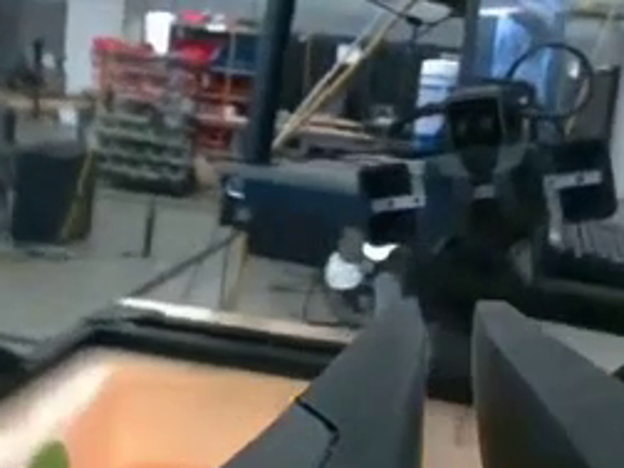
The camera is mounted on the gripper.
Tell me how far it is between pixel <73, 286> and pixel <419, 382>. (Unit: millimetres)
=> That's roughly 3047mm.
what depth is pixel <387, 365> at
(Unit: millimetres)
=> It's 84mm away.
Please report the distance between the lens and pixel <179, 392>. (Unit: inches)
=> Estimated at 22.4in.
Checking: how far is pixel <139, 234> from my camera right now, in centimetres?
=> Maybe 366.4cm.
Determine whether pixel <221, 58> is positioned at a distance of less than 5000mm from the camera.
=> yes
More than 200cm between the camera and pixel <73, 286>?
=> yes
